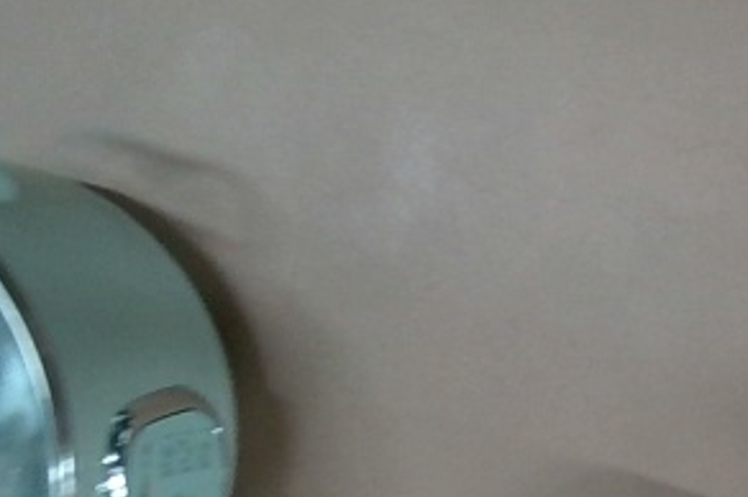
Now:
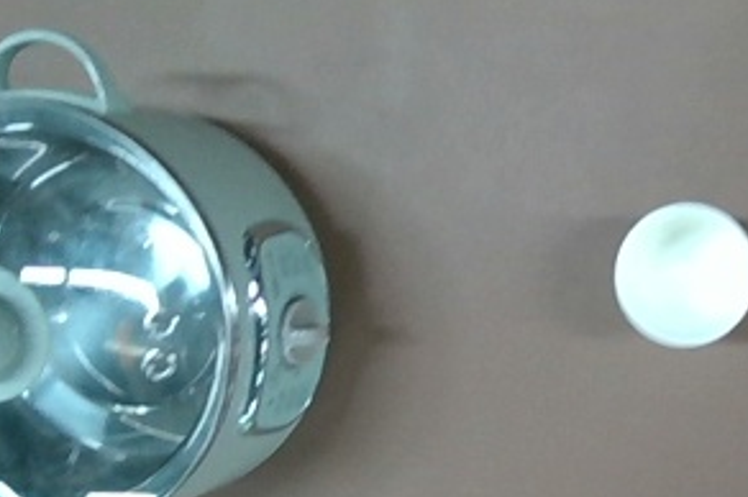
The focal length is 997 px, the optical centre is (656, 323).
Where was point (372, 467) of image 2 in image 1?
out of view
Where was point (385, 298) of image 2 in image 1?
[309, 496]
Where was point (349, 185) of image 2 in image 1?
[301, 338]
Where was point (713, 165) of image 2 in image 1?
out of view
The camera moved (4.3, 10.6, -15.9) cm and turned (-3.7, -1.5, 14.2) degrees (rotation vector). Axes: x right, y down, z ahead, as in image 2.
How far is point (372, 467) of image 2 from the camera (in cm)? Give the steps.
Same point in image 1: out of view, so can't triangulate
Depth by eye: about 65.9 cm
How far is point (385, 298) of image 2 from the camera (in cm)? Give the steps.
Same point in image 1: (309, 496)
Lens distortion: small
Without the rotation = (309, 496) rotated by (3.7, 1.5, -14.2) degrees = (386, 505)
Parallax in y = 505 - 298 = 207 px
Pixels from centre = 505 - 323 = 182 px
Depth = (focal length * move down - pixels from centre * move ahead) / parallax = (997 * 10.6 - 182 * (-15.9)) / 207 = (10568.2 - (-2893.8)) / 207 = 13462 / 207 = 65.0 cm
